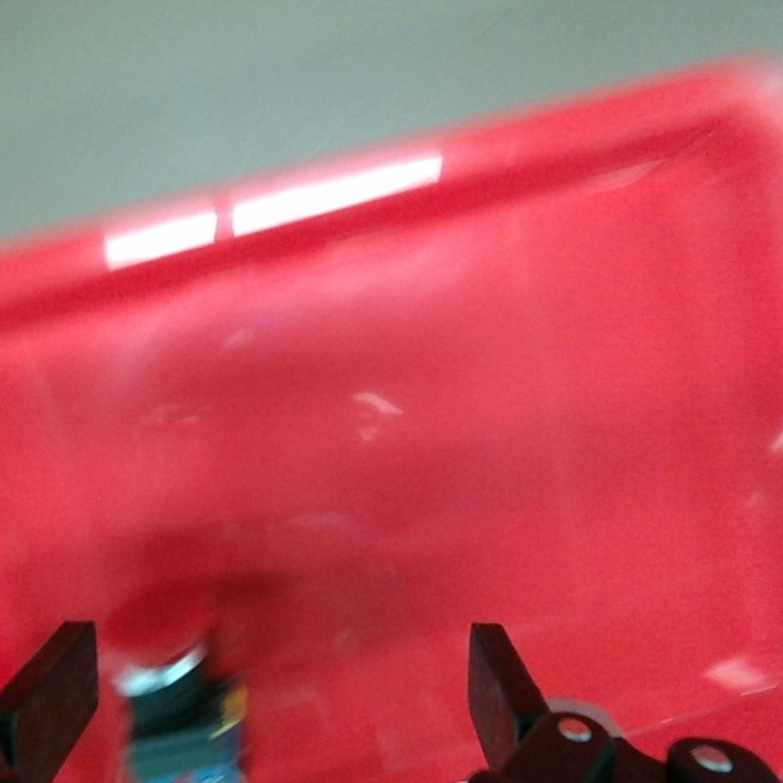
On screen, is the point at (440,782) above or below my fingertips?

below

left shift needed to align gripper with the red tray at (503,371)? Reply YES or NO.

NO

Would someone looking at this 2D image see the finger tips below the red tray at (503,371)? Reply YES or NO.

YES

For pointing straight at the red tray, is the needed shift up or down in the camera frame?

up

